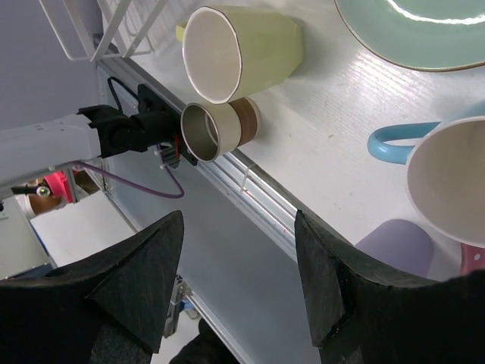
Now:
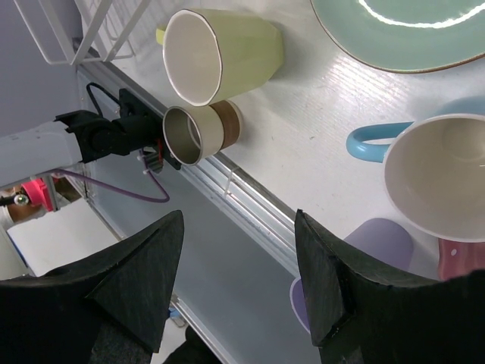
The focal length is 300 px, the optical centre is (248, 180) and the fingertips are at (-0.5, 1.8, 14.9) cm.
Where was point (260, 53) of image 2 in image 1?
[280, 50]
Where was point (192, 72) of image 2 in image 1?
[212, 69]
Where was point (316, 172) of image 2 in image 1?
[334, 171]
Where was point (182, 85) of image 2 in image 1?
[201, 82]
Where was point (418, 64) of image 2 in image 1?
[445, 62]
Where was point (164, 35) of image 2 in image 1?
[184, 32]
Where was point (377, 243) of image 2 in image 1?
[395, 244]
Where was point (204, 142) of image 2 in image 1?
[221, 139]
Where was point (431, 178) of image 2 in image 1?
[456, 181]
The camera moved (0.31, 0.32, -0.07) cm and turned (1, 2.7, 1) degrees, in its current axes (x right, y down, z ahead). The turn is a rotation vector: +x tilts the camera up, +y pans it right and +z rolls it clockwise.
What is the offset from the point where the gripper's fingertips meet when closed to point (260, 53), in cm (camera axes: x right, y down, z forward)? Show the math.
In image 1: (280, 50)
Lens distortion: small
Corrected for the turn = (280, 50) rotated by (-1, -2.7, -1) degrees = (263, 56)
Shift in x = 263 − 260 = 3 px, too small to triangulate
Depth ≈ 28.7 cm
Right of the camera = (x − centre x) × depth ÷ focal length = (260 − 248) × 28.7 ÷ 300 = 1.1 cm
Down from the camera = (y − centre y) × depth ÷ focal length = (53 − 180) × 28.7 ÷ 300 = -12.1 cm
Offset = (right, down, depth) − fingertips = (1.1, -12.1, 28.7) − (-0.5, 1.8, 14.9) = (1.6, -13.9, 13.8) cm
Would closing now pinch that exact spot? no
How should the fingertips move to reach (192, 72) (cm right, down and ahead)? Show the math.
In image 1: (212, 69)
Lens distortion: small
Corrected for the turn = (212, 69) rotated by (-1, -2.7, -1) degrees = (196, 75)
Shift in x = 196 − 192 = 4 px, too small to triangulate
Depth ≈ 31.0 cm
Right of the camera = (x − centre x) × depth ÷ focal length = (192 − 248) × 31.0 ÷ 300 = -5.8 cm
Down from the camera = (y − centre y) × depth ÷ focal length = (72 − 180) × 31.0 ÷ 300 = -11.2 cm
Offset = (right, down, depth) − fingertips = (-5.8, -11.2, 31.0) − (-0.5, 1.8, 14.9) = (-5.3, -13.0, 16.1) cm
Would closing now pinch that exact spot? no
